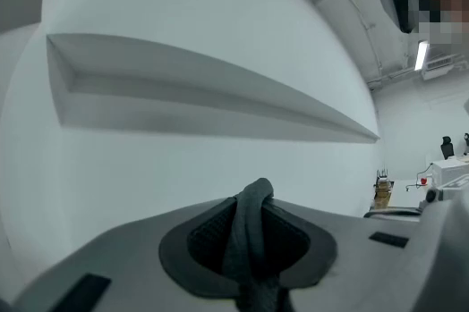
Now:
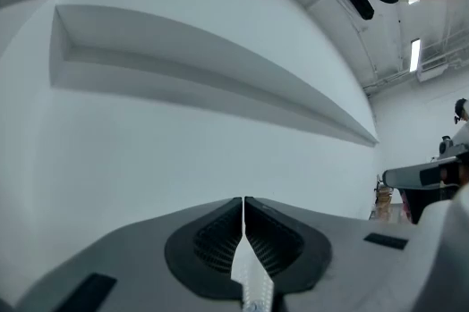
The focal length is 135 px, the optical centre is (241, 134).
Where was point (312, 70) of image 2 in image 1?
[324, 83]
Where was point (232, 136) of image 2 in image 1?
[249, 160]
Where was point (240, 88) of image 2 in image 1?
[255, 108]
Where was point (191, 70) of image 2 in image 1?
[208, 94]
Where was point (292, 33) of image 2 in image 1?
[305, 41]
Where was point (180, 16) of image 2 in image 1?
[198, 46]
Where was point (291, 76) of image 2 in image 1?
[306, 97]
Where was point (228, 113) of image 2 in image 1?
[245, 137]
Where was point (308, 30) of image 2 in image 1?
[318, 31]
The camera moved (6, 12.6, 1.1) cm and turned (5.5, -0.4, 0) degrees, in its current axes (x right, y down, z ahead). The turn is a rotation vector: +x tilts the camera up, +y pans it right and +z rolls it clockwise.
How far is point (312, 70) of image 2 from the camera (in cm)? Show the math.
In image 1: (324, 83)
Lens distortion: too large to triangulate
Estimated depth ≈ 59.5 cm
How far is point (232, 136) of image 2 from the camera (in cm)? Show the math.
In image 1: (249, 160)
Lens distortion: small
With the camera's turn undone = (249, 160) rotated by (-5.5, 0.4, 0) degrees = (250, 174)
Parallax in y = 174 - 136 = 38 px
Pixels from centre = 174 - 134 = 40 px
Depth = (focal length · move down - pixels from centre · move ahead) / parallax = (135 · 12.6 - 40 · 1.1) / 38 = (1701 - 44) / 38 = 1657 / 38 = 43.6 cm
